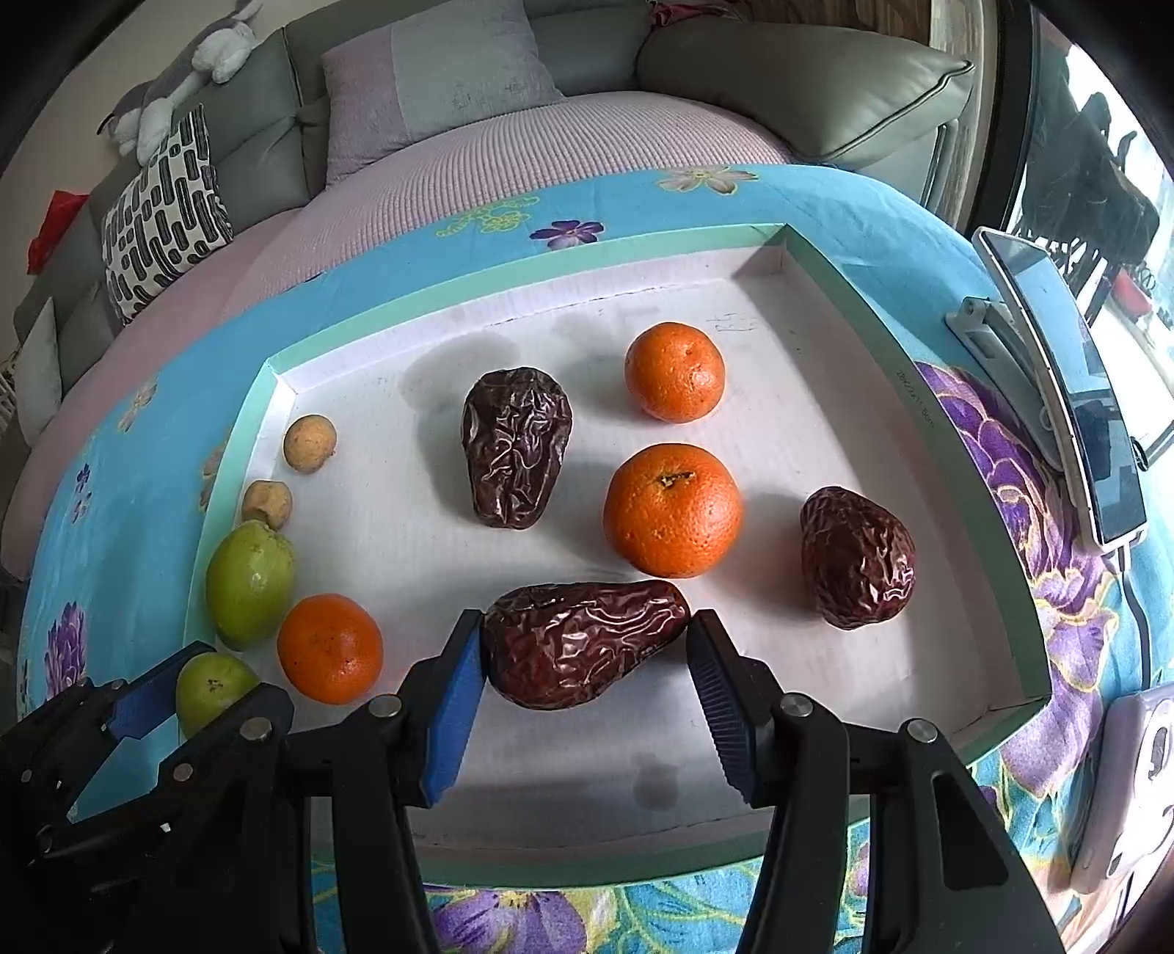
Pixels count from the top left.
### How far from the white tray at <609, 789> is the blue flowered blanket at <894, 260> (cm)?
about 30.9 cm

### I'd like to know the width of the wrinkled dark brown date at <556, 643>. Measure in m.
about 0.030 m

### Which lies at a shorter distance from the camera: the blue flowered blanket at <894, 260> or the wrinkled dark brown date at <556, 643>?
the wrinkled dark brown date

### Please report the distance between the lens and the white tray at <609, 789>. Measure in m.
about 0.108 m

